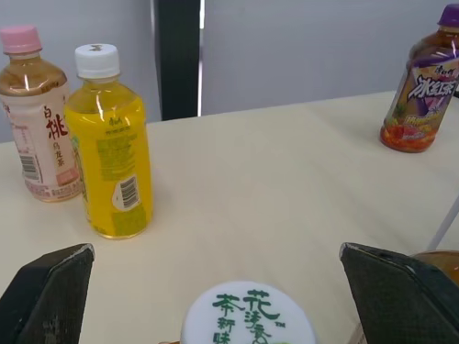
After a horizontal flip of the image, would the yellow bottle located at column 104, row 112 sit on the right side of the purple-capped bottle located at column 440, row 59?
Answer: Yes
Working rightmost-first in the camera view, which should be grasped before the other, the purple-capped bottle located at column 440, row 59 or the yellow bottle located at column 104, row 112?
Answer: The purple-capped bottle
